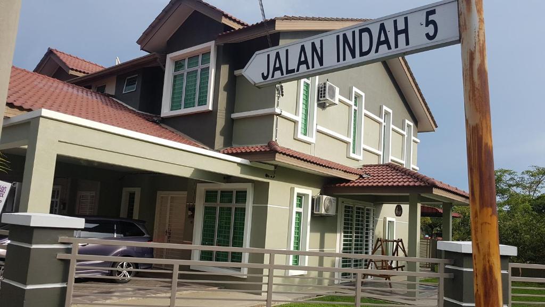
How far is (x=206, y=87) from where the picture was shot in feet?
38.9

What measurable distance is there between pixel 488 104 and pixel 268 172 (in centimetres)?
752

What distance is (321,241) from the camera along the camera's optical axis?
12414 mm

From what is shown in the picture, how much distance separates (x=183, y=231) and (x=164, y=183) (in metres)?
1.52

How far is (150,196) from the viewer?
1380 centimetres

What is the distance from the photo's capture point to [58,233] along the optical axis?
4.80 meters

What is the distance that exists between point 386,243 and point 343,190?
349 centimetres

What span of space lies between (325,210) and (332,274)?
2.18 metres

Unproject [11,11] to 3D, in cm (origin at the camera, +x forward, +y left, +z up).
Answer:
(271, 148, 81)

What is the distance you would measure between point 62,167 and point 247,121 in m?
5.30

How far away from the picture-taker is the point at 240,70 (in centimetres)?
1173

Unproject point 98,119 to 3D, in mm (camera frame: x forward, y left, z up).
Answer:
(9914, 3628, 717)

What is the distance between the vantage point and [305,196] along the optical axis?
11.9 meters

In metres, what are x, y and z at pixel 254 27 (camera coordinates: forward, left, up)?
(10.73, 0.40, 2.83)

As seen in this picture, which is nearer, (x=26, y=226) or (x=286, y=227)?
(x=26, y=226)

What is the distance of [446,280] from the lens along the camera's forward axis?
18.6 ft

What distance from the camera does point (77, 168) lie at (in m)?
13.1

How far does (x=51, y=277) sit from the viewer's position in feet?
15.4

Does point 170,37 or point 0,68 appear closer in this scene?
point 0,68

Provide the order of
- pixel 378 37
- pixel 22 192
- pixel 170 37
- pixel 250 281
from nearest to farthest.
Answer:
pixel 378 37, pixel 22 192, pixel 250 281, pixel 170 37

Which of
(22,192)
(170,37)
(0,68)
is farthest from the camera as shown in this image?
(170,37)

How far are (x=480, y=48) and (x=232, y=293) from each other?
311 inches

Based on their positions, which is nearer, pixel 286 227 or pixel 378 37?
pixel 378 37
